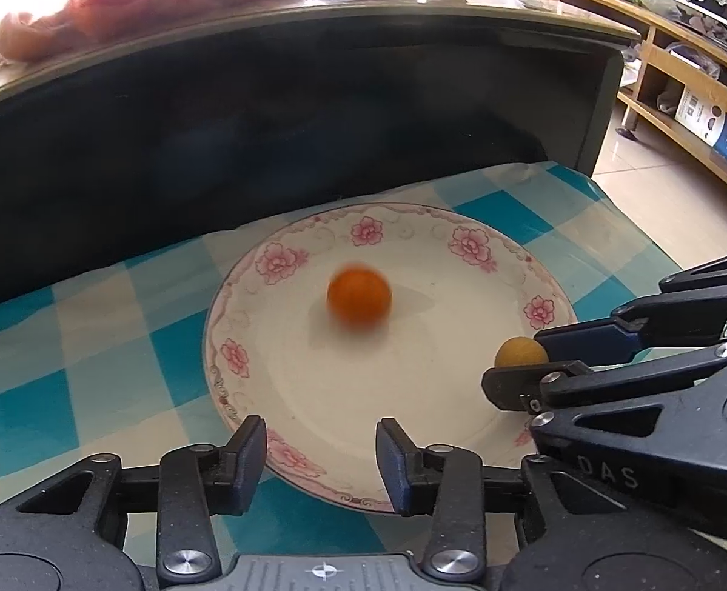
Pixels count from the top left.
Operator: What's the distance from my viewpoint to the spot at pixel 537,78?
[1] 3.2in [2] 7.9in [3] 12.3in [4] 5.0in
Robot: [3]
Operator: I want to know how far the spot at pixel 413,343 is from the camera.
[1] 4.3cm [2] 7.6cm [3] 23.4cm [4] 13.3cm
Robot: [3]
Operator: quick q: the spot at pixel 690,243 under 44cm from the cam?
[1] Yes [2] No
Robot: [2]
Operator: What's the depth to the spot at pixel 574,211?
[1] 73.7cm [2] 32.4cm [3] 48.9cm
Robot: [2]
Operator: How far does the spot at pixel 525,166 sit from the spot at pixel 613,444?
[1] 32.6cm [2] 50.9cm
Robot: [1]
